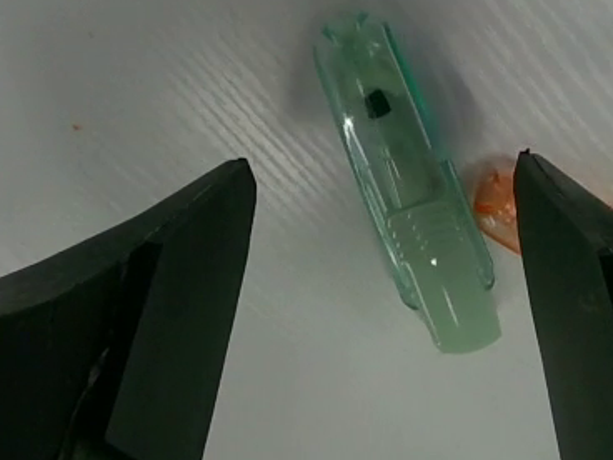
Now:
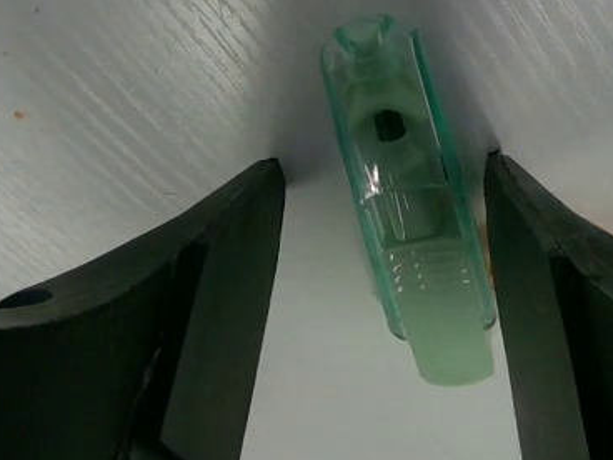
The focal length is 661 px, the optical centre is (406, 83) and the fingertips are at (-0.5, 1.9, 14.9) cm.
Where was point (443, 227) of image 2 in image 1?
[434, 190]
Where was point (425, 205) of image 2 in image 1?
[415, 172]
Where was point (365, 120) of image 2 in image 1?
[356, 102]
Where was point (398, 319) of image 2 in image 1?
[409, 289]
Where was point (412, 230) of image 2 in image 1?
[406, 197]
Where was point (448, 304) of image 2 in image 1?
[449, 265]
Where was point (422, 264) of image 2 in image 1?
[418, 226]
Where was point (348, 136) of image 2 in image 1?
[343, 118]
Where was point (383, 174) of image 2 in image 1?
[376, 148]
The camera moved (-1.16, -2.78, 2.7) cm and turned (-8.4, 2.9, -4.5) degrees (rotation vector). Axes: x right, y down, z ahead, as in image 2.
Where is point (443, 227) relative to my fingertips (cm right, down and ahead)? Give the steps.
In image 1: (434, 190)
Lens distortion: small
With the camera's turn undone = (434, 190) rotated by (8.4, -2.9, 4.5) degrees = (396, 93)
Parallax in y = 93 − 227 = -134 px
Pixels from centre = 93 − 83 = 10 px
Depth = (focal length × move down − pixels from centre × move ahead) ÷ parallax = (661 × (-2.78) − 10 × 2.7) ÷ (-134) = (-1837.58 − 27) ÷ (-134) = -1864.58 ÷ (-134) = 13.9 cm
Right of the camera = (x − centre x) × depth ÷ focal length = (443 − 406) × 13.9 ÷ 661 = 0.8 cm
Down from the camera = (y − centre y) × depth ÷ focal length = (227 − 83) × 13.9 ÷ 661 = 3.0 cm
Offset = (right, down, depth) − fingertips = (0.8, 3.0, 13.9) − (-0.5, 1.9, 14.9) = (1.3, 1.1, -1.0) cm
Between the fingers? yes
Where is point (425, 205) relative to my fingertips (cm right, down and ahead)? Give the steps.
In image 1: (415, 172)
Lens distortion: small
With the camera's turn undone = (415, 172) rotated by (8.4, -2.9, 4.5) degrees = (378, 74)
Parallax in y = 74 − 205 = -131 px
Pixels from centre = 74 − 83 = -9 px
Depth = (focal length × move down − pixels from centre × move ahead) ÷ parallax = (661 × (-2.78) − (-9) × 2.7) ÷ (-131) = (-1837.58 − (-24.3)) ÷ (-131) = -1813.28 ÷ (-131) = 13.8 cm
Right of the camera = (x − centre x) × depth ÷ focal length = (425 − 406) × 13.8 ÷ 661 = 0.4 cm
Down from the camera = (y − centre y) × depth ÷ focal length = (205 − 83) × 13.8 ÷ 661 = 2.5 cm
Offset = (right, down, depth) − fingertips = (0.4, 2.5, 13.8) − (-0.5, 1.9, 14.9) = (0.9, 0.6, -1.1) cm
Between the fingers? yes
